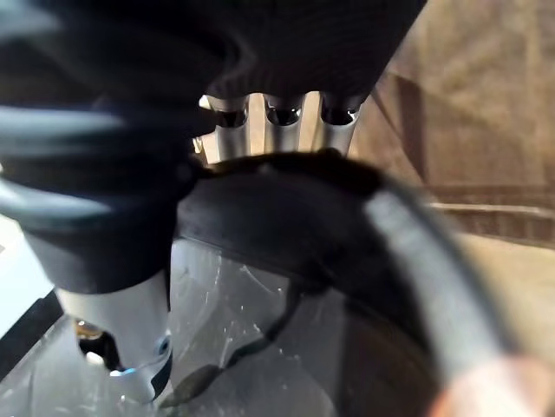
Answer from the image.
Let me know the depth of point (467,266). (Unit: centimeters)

approx. 10.6 cm

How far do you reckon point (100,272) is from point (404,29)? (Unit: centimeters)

approx. 10.8 cm

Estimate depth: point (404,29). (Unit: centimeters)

approx. 7.9 cm

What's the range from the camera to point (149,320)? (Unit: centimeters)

approx. 9.6 cm

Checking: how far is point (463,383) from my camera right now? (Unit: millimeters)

approx. 107 mm

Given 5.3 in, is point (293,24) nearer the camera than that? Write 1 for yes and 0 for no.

1

